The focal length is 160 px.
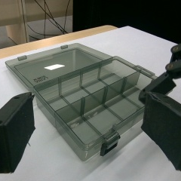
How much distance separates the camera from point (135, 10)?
1.063 meters

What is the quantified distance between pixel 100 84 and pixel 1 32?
7.375 ft

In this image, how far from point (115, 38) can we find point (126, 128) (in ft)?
1.249

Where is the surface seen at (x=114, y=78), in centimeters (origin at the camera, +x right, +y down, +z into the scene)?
(5.1, -2.7, 36.2)

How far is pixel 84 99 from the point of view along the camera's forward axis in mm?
242

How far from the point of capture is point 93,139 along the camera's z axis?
0.233m

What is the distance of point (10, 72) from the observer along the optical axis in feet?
1.101

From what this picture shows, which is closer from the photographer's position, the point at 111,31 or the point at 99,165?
the point at 99,165

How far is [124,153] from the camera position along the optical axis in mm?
225

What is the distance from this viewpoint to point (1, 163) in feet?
0.218

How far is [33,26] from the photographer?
2158mm

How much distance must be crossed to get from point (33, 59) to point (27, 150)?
24.4cm

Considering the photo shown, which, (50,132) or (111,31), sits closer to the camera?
(50,132)

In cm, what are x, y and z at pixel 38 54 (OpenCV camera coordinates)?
(-13.2, -9.2, 40.8)

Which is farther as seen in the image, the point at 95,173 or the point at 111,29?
the point at 111,29

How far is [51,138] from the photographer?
0.228m

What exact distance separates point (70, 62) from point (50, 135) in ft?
0.704

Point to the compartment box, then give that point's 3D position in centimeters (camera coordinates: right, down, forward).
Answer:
(82, 102), at (-1.2, 1.7, 24.3)
